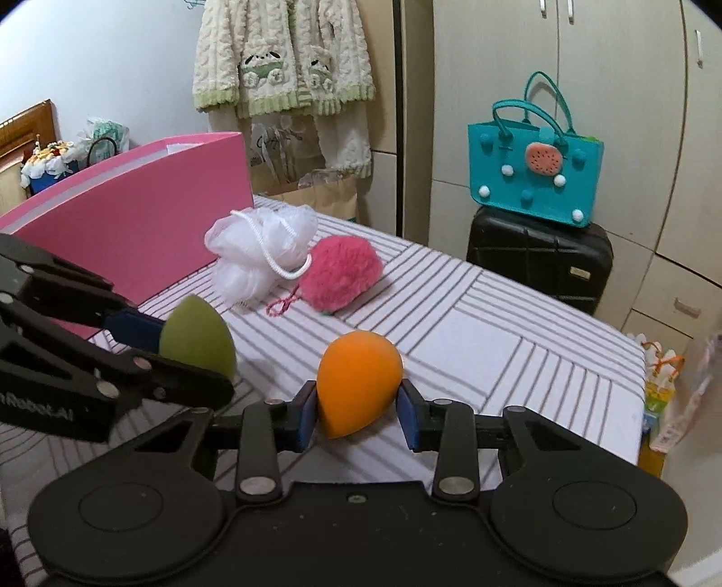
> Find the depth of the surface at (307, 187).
~1118 millimeters
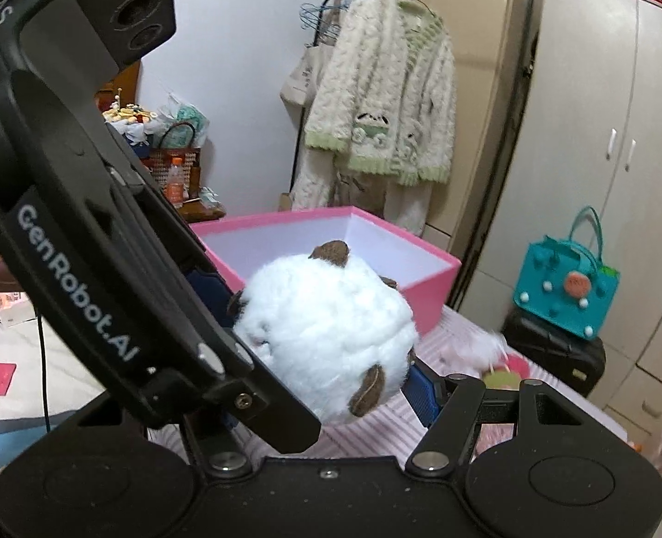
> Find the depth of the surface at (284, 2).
~1197 millimeters
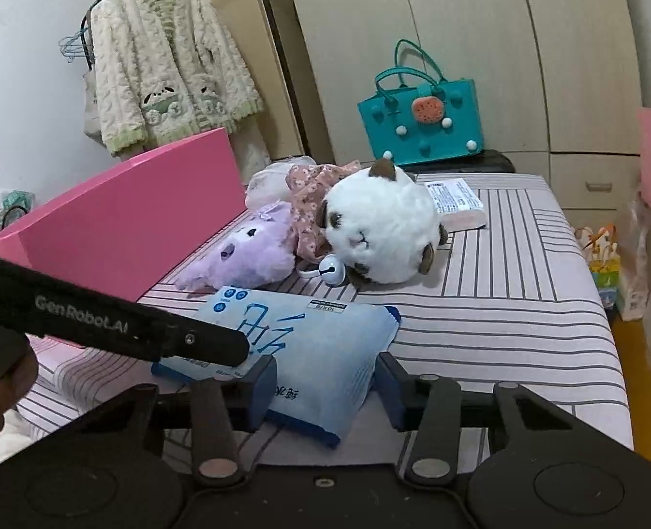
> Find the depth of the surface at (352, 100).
~1046 millimeters
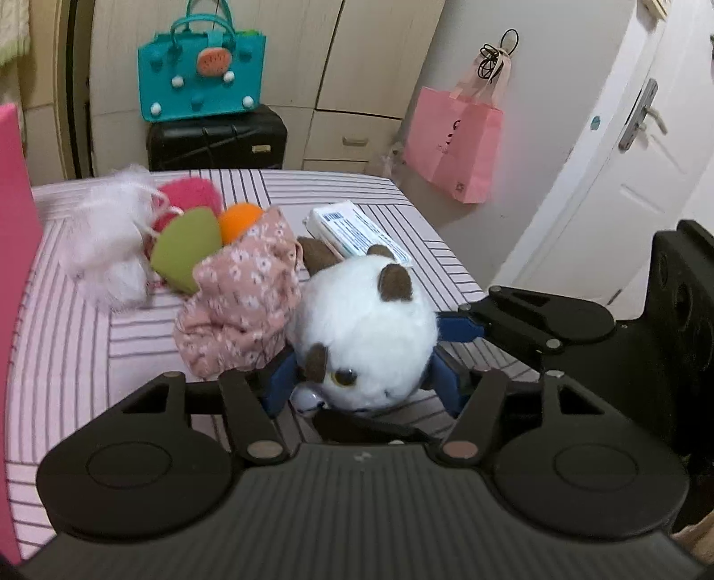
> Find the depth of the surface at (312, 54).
~814 millimeters
